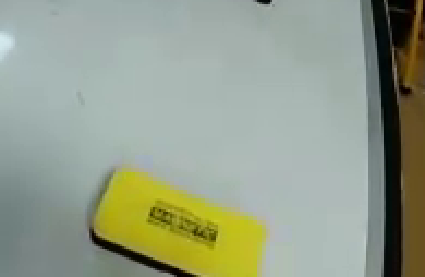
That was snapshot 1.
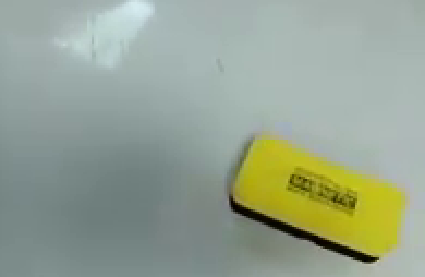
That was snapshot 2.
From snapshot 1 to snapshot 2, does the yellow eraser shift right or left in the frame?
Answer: Right
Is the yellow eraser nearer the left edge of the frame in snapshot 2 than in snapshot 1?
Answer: No
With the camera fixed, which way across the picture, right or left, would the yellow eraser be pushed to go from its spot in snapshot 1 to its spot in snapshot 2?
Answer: Right
